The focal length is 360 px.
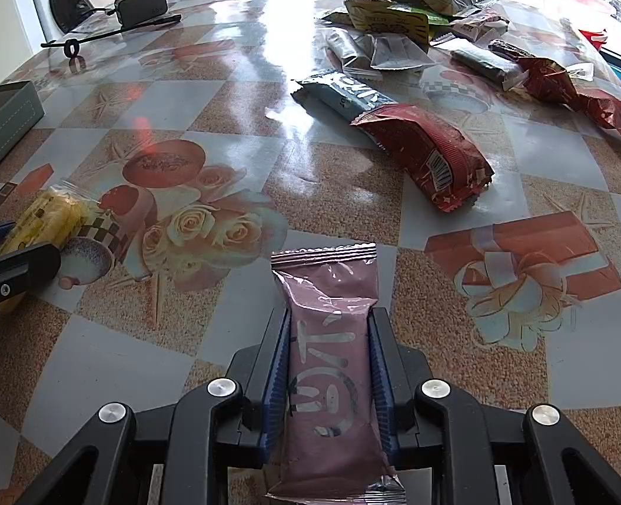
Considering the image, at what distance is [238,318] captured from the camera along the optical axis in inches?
5.03

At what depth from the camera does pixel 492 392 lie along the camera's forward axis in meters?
0.106

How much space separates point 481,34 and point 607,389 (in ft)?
1.052

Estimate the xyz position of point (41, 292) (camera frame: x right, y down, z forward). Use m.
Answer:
(-0.125, 0.021, 0.134)

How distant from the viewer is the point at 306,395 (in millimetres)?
97

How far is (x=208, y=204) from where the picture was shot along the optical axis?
6.26 inches

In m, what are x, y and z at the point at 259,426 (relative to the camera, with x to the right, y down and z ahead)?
(-0.011, 0.038, 0.073)

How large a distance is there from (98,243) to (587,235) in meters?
0.234

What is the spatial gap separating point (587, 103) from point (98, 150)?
0.337 m

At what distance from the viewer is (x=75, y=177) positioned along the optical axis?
178mm

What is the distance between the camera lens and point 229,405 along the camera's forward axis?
7.5cm

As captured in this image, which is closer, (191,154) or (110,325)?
(110,325)

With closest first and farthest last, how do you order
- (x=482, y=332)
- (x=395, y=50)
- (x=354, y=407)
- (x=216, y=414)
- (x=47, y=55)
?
(x=216, y=414), (x=354, y=407), (x=482, y=332), (x=395, y=50), (x=47, y=55)

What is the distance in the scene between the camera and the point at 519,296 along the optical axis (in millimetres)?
126

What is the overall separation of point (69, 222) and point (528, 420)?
18.8 centimetres

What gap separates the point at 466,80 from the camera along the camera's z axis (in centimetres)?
22.1

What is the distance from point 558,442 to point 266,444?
61 millimetres

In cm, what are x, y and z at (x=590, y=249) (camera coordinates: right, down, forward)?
(13.2, 0.1, 13.5)

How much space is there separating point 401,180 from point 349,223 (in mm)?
36

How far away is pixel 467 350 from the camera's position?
116 millimetres

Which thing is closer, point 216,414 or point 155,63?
point 216,414

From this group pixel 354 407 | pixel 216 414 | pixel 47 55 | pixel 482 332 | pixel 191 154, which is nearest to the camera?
pixel 216 414

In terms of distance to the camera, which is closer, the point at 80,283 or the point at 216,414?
the point at 216,414
